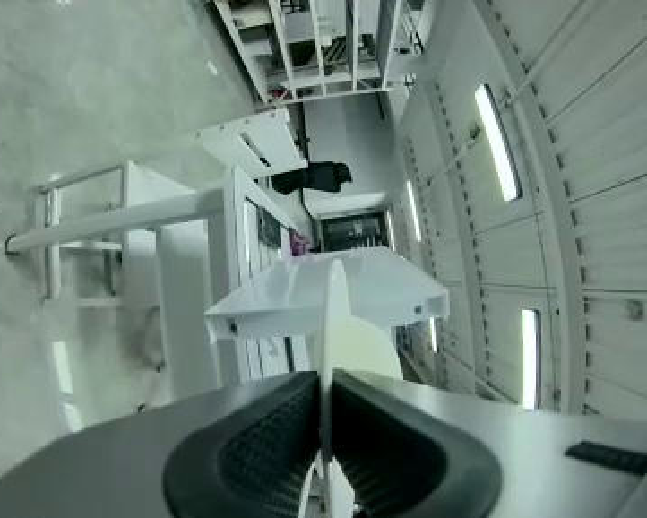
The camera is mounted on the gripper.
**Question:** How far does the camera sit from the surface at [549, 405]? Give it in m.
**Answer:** 2.129

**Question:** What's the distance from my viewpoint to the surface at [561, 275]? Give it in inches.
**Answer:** 70.7

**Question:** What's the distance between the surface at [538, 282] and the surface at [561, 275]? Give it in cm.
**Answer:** 65.1

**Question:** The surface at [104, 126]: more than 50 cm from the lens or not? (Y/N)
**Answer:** Y

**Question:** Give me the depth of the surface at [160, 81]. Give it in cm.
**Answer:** 132.0

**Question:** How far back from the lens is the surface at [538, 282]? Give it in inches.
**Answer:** 93.5

